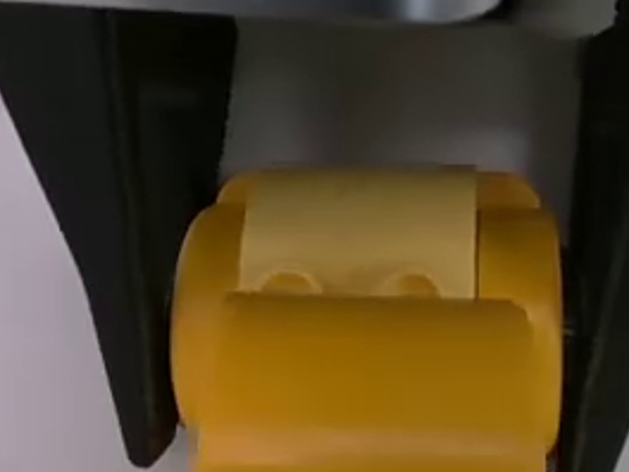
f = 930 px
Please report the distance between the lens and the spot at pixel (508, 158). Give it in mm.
approx. 164 mm
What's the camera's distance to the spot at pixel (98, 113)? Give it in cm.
approx. 11.5 cm
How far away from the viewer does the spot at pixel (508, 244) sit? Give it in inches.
approx. 4.7 in
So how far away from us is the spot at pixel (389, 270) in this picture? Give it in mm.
approx. 113 mm
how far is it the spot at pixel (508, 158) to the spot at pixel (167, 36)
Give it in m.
approx. 0.065 m
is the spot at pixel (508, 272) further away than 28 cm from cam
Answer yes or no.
no
